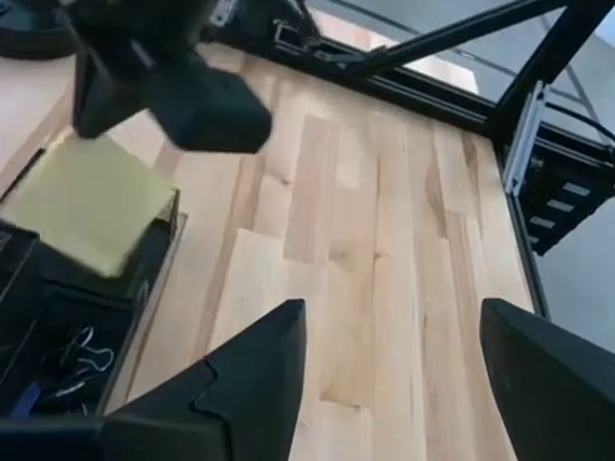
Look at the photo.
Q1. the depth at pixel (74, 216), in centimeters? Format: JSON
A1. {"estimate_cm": 31.2}

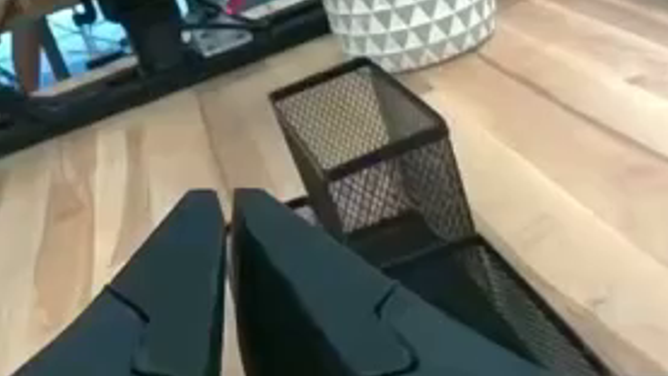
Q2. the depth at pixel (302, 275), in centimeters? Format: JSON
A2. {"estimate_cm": 8.1}

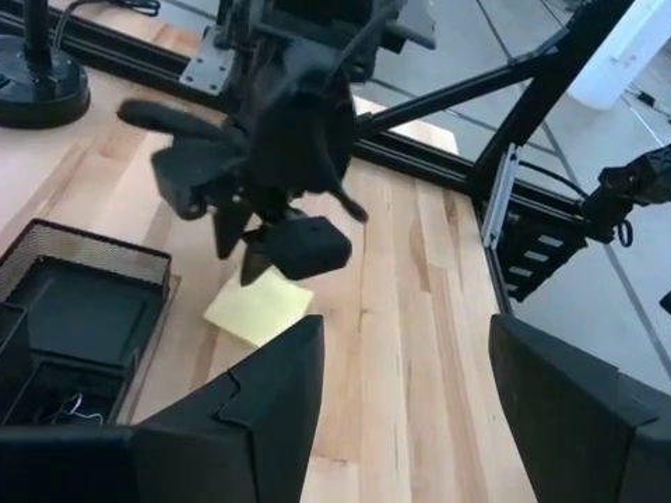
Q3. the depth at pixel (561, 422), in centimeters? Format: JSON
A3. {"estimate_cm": 7.1}

